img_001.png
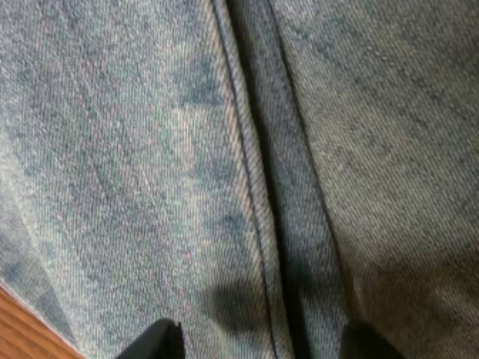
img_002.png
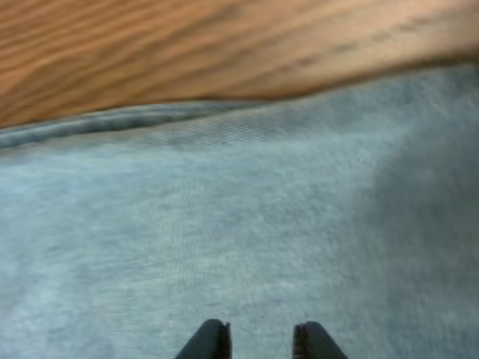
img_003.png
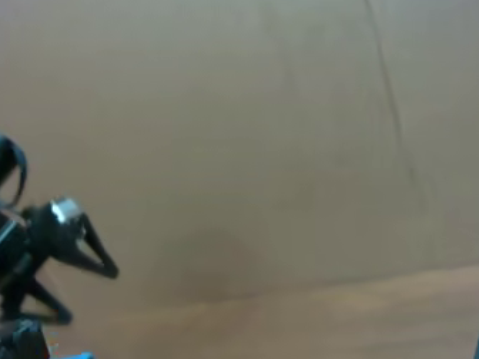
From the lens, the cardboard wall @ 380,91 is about 0.653 metres away.
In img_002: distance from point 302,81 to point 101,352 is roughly 0.209 metres
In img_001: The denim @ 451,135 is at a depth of 0.080 metres.
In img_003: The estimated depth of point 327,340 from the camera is 0.656 metres.
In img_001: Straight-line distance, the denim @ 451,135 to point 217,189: 0.046 metres.
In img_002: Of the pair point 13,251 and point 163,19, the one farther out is point 13,251.
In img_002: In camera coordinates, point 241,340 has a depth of 0.227 metres.
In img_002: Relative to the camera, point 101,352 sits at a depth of 0.282 metres.
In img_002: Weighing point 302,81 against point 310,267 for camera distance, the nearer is point 302,81.
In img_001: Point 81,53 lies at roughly 0.099 metres from the camera.
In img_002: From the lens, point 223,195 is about 0.203 metres away.
